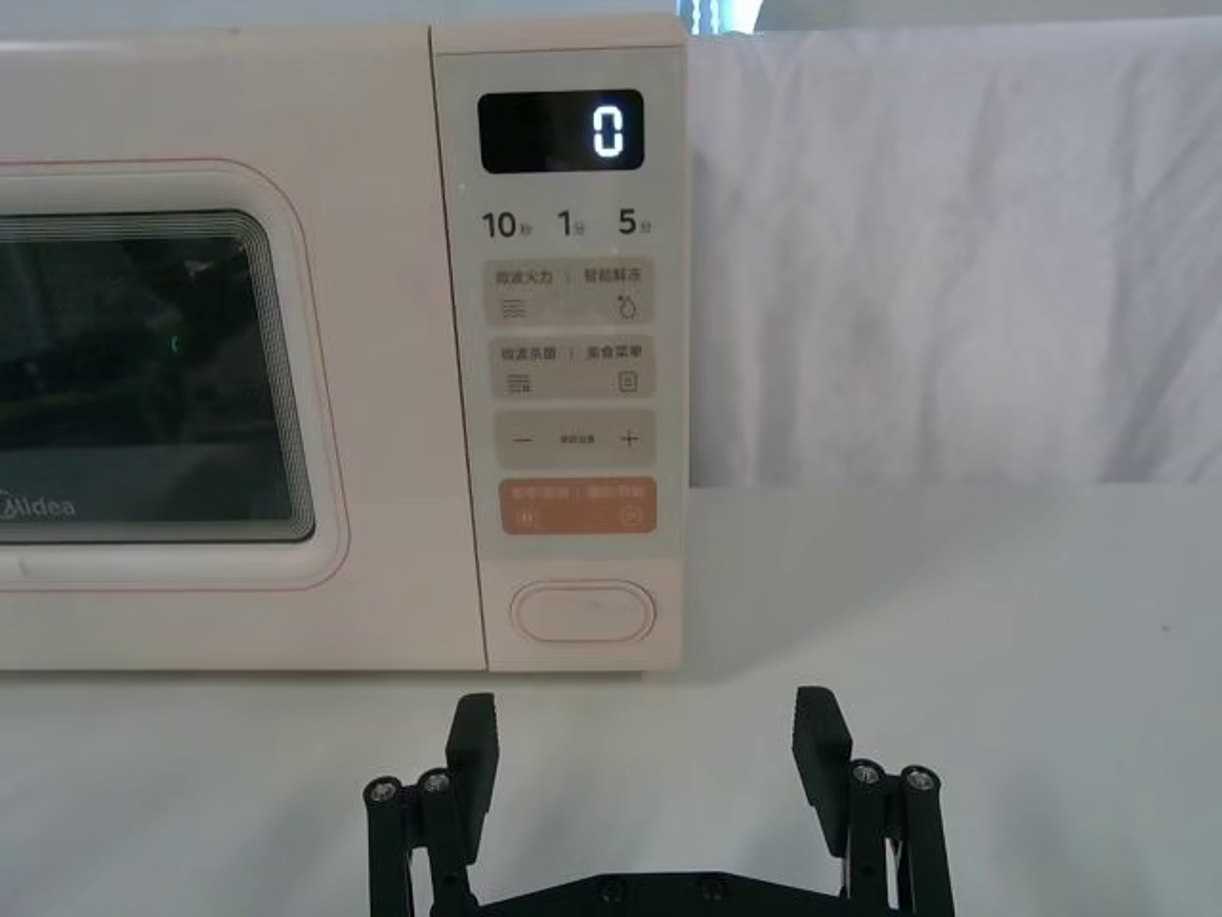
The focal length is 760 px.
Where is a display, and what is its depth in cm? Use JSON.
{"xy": [531, 132], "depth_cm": 23.7}
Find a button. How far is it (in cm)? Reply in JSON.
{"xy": [554, 612], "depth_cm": 29.7}
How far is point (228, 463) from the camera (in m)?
0.285
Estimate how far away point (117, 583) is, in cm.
30.1
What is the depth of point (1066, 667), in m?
0.330
